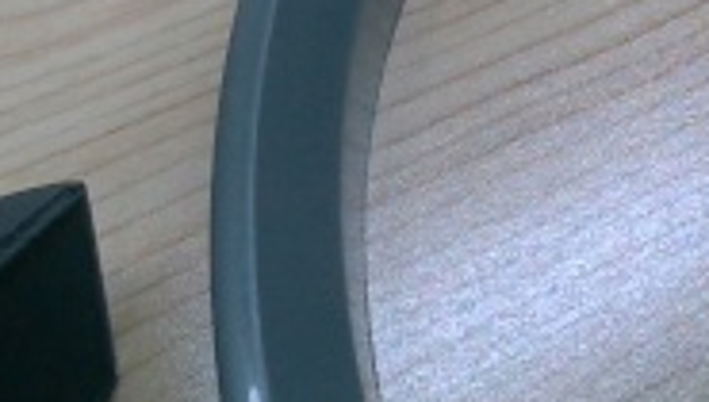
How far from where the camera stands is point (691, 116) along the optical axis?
105 millimetres

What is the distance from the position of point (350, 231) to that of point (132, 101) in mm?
42

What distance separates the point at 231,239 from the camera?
0.08 meters

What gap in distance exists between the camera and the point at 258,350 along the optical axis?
2.84 inches

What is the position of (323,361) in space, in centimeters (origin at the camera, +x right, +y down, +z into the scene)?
(-0.3, 1.4, 7.4)

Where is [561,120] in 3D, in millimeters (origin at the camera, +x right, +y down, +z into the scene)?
(27, -11, 107)

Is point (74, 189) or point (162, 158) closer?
point (74, 189)

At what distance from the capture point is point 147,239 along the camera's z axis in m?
0.11

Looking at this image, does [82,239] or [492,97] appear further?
[492,97]

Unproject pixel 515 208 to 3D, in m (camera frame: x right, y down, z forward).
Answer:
(0.020, 0.001, 0.102)

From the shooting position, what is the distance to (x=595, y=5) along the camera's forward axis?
114 mm

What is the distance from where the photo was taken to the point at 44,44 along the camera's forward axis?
0.393ft

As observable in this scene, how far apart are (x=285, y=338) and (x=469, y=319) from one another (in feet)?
0.10

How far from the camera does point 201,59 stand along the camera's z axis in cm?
11.6

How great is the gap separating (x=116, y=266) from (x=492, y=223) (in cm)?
4.6

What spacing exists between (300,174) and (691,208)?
50 mm

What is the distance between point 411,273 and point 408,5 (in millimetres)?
40

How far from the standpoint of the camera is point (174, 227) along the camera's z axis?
0.11m

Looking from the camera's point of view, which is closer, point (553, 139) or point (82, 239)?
point (82, 239)

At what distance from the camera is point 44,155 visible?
0.11 m

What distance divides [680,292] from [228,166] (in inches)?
2.15
